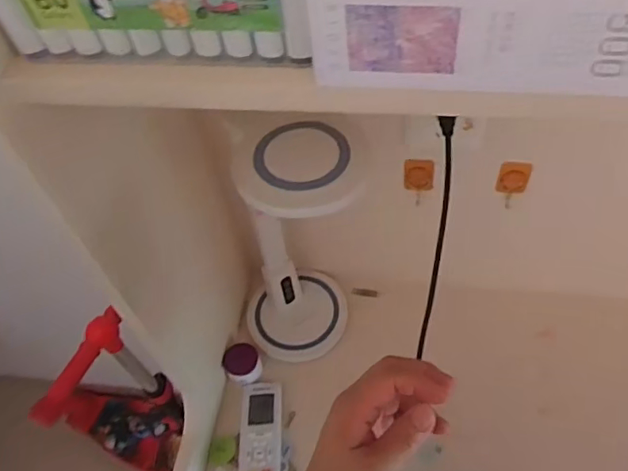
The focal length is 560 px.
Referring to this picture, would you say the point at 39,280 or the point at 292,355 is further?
the point at 39,280

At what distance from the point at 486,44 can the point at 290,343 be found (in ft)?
1.92

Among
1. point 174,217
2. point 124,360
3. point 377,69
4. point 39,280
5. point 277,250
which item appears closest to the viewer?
point 377,69

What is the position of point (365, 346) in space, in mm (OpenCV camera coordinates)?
(73, 157, 785)

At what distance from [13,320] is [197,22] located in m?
1.34

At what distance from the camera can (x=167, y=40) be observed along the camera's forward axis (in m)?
0.32

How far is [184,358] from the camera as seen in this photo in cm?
65.5

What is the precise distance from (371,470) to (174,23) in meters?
0.29

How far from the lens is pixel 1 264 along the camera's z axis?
1231 mm

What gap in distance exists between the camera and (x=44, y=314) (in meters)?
1.51

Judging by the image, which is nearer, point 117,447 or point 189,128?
point 189,128

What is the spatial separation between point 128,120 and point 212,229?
0.22 meters

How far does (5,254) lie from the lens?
4.027 feet

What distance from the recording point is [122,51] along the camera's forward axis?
0.33 metres

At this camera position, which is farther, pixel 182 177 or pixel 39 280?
pixel 39 280

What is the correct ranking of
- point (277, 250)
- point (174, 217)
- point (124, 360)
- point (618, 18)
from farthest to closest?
point (124, 360), point (277, 250), point (174, 217), point (618, 18)

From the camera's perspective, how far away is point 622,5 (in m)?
0.24

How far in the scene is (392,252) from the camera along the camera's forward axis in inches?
31.90

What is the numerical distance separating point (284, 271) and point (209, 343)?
134 mm

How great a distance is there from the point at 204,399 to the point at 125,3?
526mm

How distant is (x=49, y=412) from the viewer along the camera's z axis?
759 mm

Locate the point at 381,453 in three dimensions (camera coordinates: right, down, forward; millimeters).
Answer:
(44, 142, 361)

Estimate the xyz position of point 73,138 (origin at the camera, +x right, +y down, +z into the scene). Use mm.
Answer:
(-172, -69, 408)
